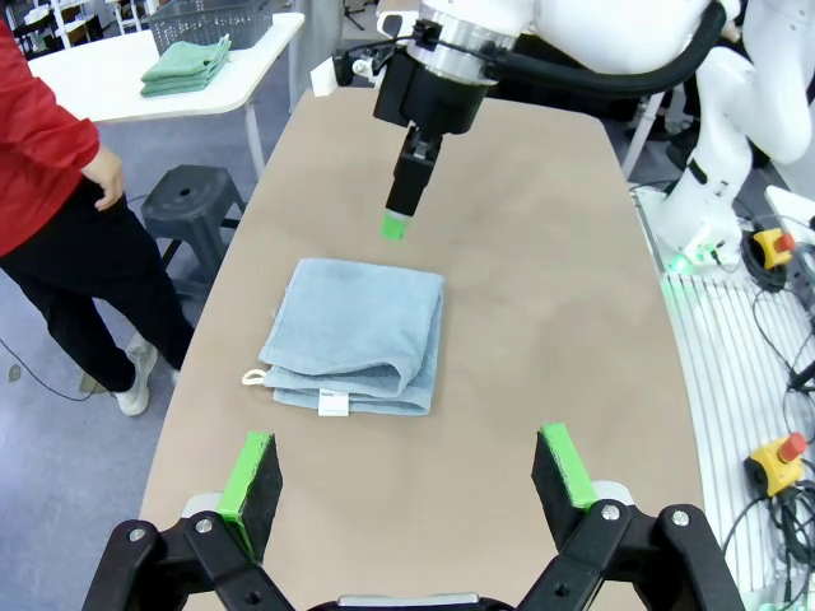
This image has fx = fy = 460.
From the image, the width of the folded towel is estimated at 7.6 inches.
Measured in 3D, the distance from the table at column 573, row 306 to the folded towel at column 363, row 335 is 10.4 inches.
